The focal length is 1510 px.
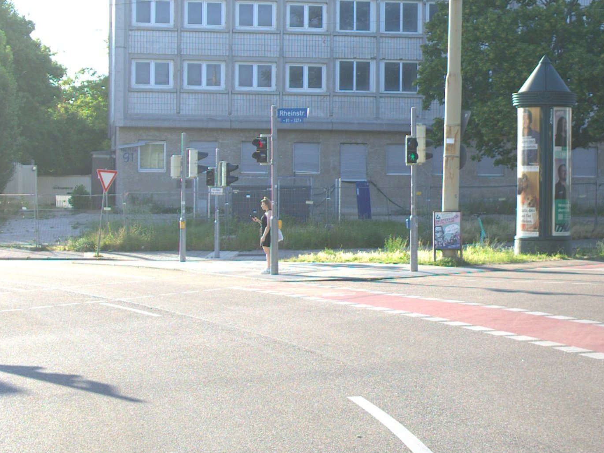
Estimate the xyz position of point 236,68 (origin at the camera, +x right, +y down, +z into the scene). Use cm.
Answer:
(-293, -704, 6764)

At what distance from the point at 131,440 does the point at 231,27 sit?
2300 inches

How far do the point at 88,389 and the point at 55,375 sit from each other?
1.13 meters

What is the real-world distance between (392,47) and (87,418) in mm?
58369

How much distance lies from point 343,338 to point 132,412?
19.3 ft

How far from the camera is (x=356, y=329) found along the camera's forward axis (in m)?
17.8

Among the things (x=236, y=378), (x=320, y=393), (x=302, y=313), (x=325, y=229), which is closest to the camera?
(x=320, y=393)

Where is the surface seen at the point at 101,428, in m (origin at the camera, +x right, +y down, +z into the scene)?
(-1.38, 1.39, 10.44)

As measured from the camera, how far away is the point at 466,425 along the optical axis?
1039cm

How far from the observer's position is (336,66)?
224 ft

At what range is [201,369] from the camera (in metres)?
14.1

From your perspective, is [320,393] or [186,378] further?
[186,378]

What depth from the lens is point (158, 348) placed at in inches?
630

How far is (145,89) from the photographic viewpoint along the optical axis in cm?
6693

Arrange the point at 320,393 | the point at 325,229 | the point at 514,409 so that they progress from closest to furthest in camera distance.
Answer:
the point at 514,409
the point at 320,393
the point at 325,229

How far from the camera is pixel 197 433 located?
1018 cm

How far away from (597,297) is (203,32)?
4638 cm

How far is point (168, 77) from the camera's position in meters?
67.3

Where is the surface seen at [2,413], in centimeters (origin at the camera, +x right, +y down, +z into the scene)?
(-224, 139, 1130)

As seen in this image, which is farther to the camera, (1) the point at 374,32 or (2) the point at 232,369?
(1) the point at 374,32

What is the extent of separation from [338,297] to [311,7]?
4574 cm

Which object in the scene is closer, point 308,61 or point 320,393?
point 320,393

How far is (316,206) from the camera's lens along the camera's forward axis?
5601 cm
